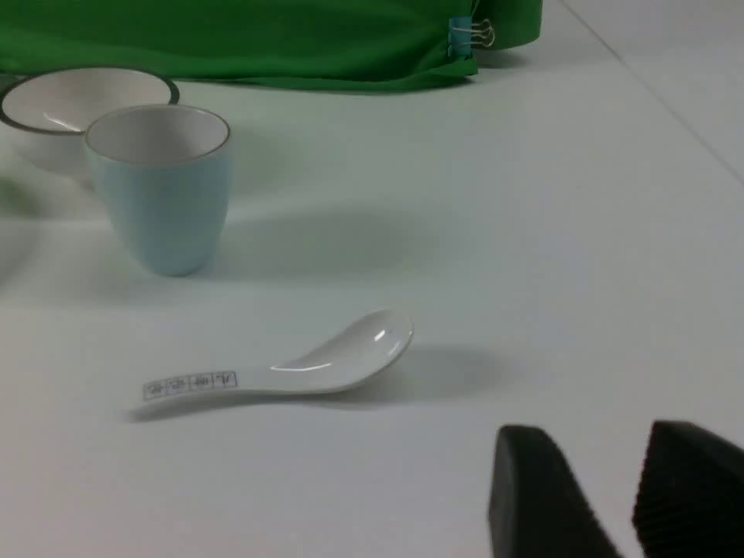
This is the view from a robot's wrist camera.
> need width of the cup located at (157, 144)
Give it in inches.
around 2.6 inches
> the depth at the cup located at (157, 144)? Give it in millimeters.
around 386 millimeters
